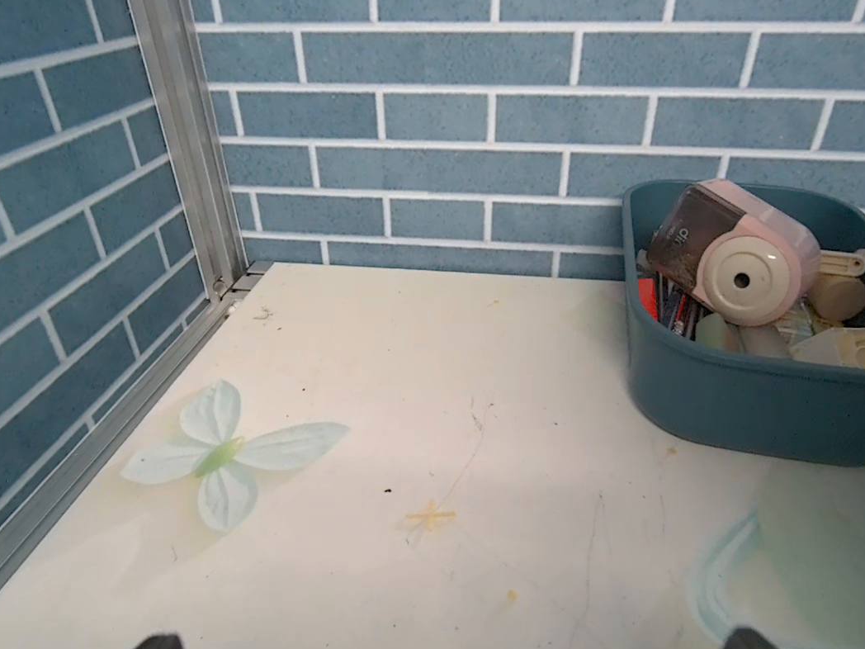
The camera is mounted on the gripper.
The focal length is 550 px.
- Quick sanity check: is the dark teal bin at (843, 416) closer than 30cm to the end effector tips? Return a boolean.
= true
